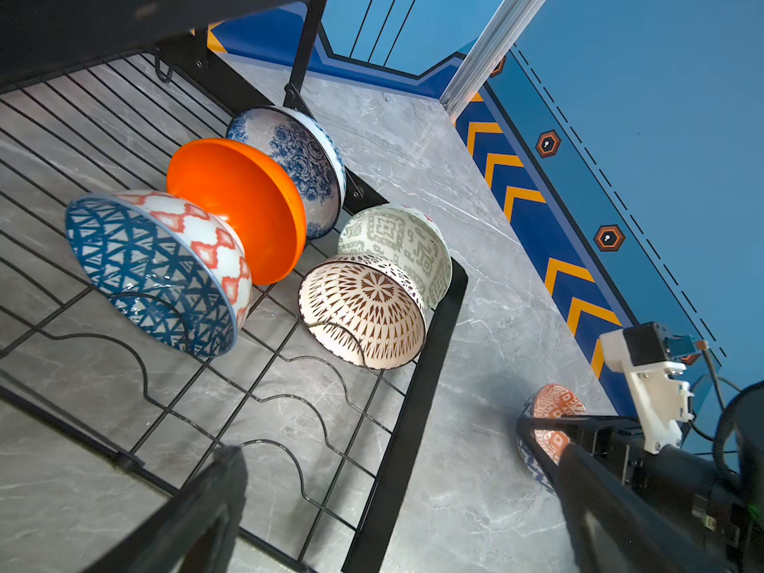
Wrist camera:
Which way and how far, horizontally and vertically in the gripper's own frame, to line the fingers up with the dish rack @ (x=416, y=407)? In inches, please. right 0.5 inches, then down 5.2 inches
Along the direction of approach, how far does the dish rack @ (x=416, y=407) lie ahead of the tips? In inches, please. approx. 5.7 inches
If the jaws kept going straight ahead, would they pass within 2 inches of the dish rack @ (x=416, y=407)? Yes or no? no
